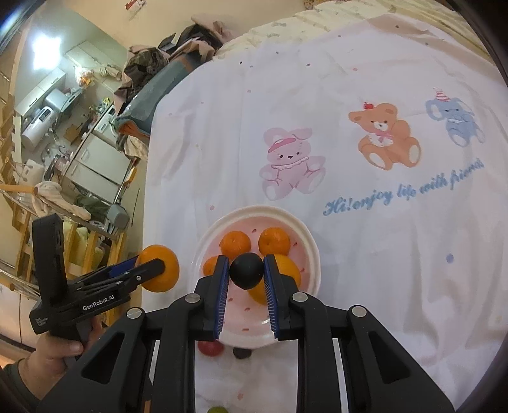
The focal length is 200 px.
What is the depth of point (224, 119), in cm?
44.2
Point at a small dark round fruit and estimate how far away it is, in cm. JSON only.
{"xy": [247, 271], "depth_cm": 11.7}
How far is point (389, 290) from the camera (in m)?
0.159
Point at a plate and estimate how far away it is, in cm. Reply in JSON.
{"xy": [313, 254], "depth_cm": 21.6}
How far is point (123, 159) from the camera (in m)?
2.316
